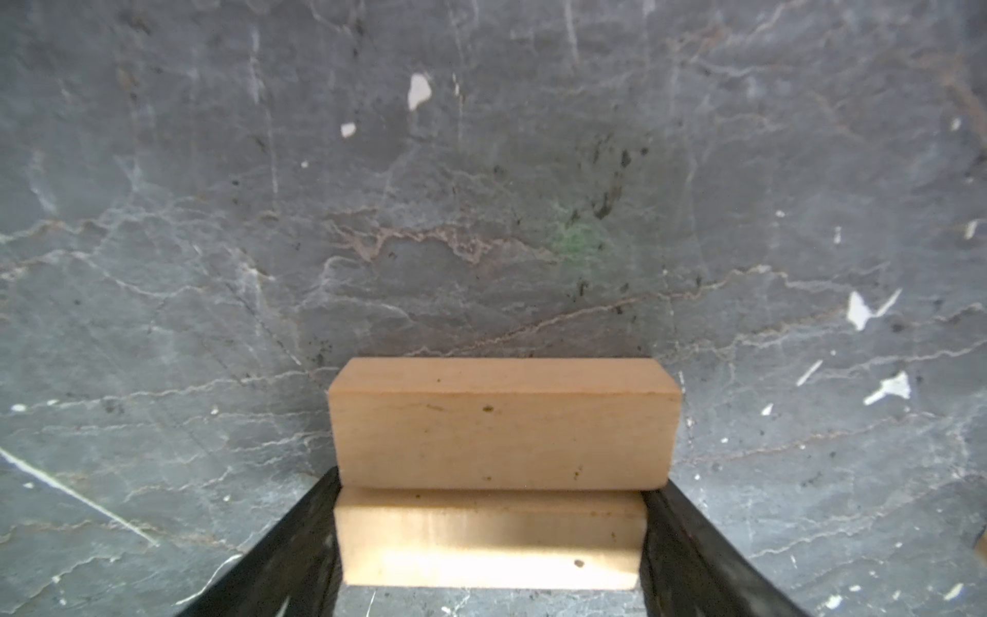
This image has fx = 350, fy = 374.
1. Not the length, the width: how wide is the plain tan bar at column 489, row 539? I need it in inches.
0.9 inches
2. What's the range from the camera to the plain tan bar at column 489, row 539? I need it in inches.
3.2 inches
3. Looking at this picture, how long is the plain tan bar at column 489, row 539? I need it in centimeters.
7.0 centimeters
